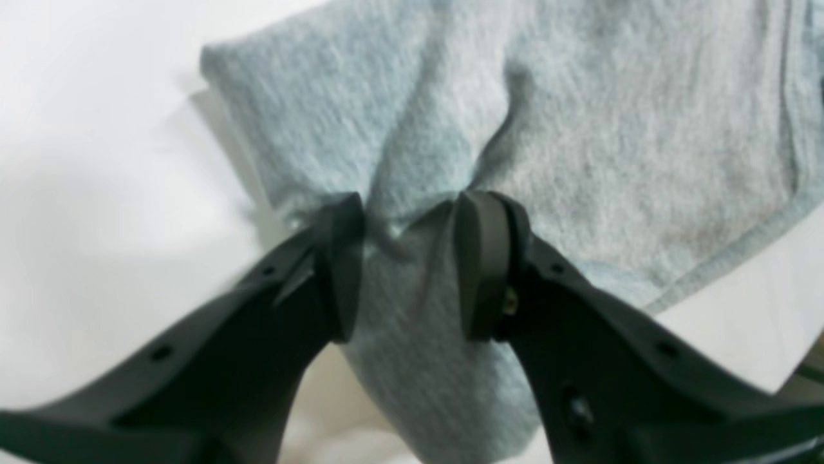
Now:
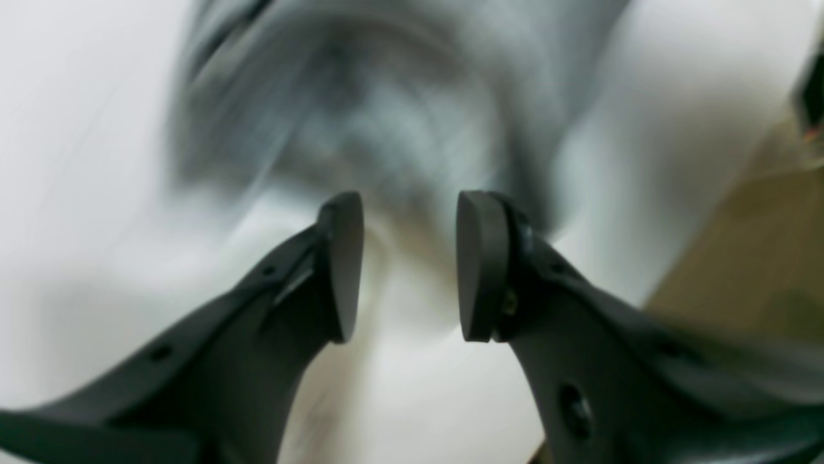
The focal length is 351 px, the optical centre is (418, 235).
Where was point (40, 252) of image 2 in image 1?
[186, 118]
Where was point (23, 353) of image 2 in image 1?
[152, 246]
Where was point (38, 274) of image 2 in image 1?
[182, 147]
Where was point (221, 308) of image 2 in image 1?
on the gripper
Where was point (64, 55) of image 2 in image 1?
out of view
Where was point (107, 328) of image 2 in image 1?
[261, 235]
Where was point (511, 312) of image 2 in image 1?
on the gripper
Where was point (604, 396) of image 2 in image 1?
on the gripper
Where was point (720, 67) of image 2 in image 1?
out of view
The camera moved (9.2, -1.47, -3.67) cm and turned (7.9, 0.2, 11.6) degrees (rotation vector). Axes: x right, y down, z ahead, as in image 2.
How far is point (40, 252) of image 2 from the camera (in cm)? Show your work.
Match in image 1: (186, 118)
Lens distortion: too large to triangulate
Estimated depth ~ 16.1 cm
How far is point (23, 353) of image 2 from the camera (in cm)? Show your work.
Match in image 1: (152, 246)
Lens distortion: too large to triangulate
Estimated depth ~ 15.7 cm
